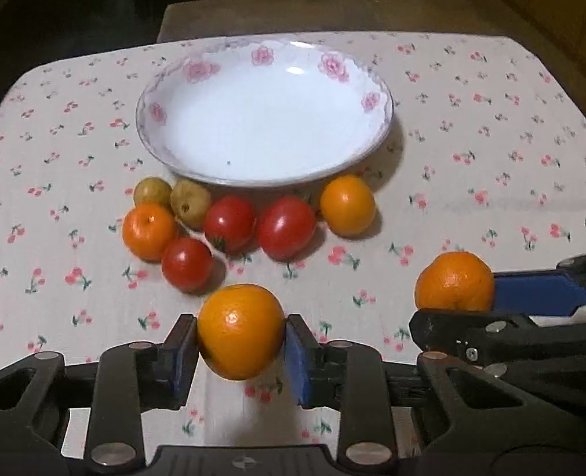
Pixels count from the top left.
Input: How far off is the white flowered plate at (152, 109) from point (480, 189), in cm?
Output: 24.5 centimeters
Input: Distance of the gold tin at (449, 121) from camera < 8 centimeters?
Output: no gold tin in view
Input: What is the depth value of the tabletop at (506, 115), in cm?
Output: 34.2 centimeters
Input: Do you have the smooth orange in sight?
Output: yes
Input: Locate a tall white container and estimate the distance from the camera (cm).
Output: can't see any tall white container
